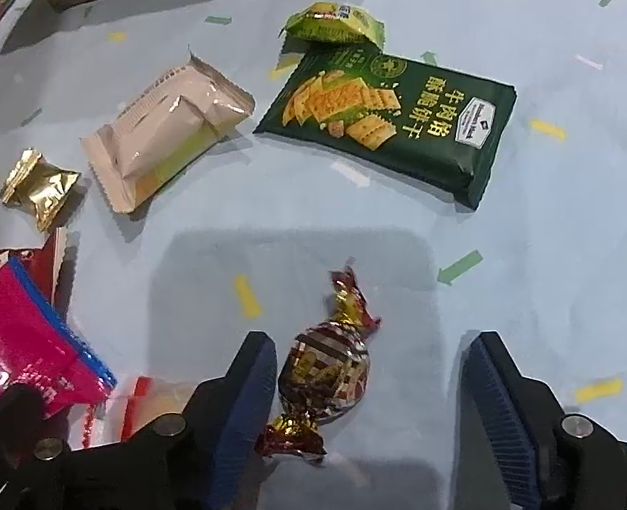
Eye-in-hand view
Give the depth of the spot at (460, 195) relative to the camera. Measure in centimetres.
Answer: 13.6 centimetres.
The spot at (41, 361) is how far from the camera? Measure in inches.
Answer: 4.8 inches.
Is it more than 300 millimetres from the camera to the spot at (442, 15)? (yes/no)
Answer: No.
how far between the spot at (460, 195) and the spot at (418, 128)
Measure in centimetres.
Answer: 2.6 centimetres.
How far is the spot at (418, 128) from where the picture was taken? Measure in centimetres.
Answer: 13.7 centimetres.
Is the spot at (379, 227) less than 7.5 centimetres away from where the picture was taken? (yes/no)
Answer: No.
